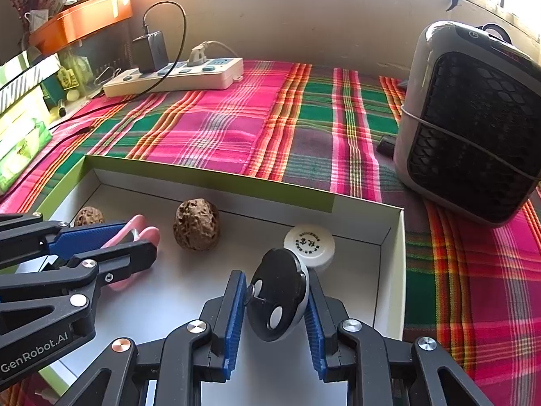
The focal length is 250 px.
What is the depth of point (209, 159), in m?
0.207
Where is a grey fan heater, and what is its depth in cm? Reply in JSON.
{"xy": [478, 137], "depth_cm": 11.0}
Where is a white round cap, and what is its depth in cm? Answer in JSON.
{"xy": [310, 245], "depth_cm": 12.7}
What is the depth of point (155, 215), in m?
0.168
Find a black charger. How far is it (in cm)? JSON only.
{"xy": [150, 52], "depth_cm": 30.3}
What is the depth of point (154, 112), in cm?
27.8
